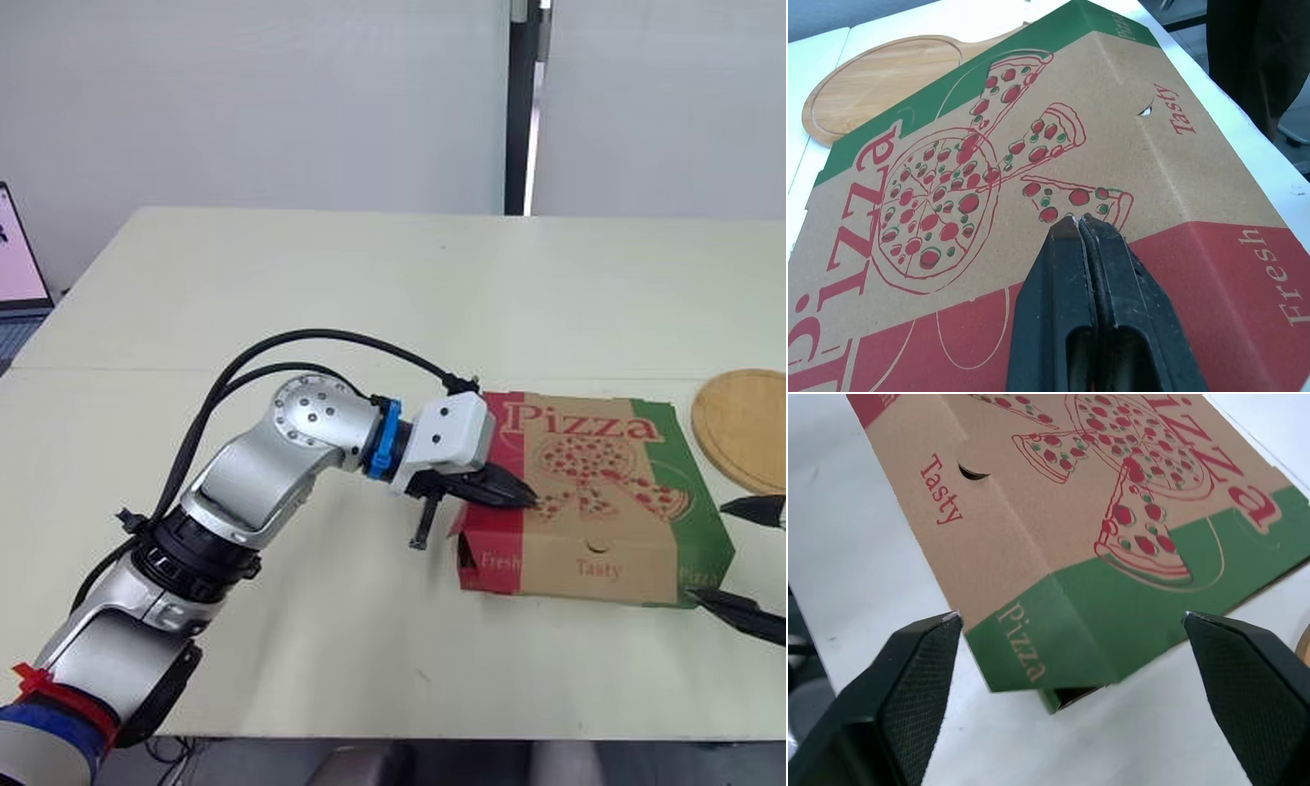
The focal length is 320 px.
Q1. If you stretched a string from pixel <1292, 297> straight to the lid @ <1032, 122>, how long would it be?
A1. 11.6 cm.

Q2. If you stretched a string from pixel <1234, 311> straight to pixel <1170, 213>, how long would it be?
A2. 3.2 cm.

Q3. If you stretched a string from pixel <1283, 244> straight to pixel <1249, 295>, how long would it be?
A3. 2.6 cm.

